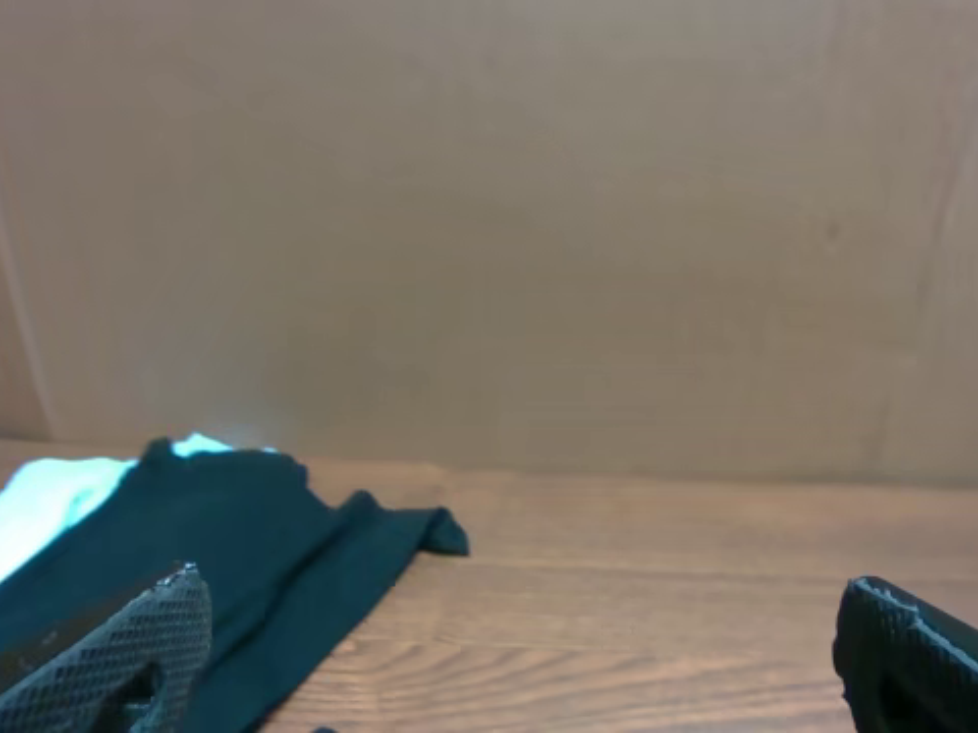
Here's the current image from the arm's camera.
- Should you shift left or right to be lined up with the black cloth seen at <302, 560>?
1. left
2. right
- 1
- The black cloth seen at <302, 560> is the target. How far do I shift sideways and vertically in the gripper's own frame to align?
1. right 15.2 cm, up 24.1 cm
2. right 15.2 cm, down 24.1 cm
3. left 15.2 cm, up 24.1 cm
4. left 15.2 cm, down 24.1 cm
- 4
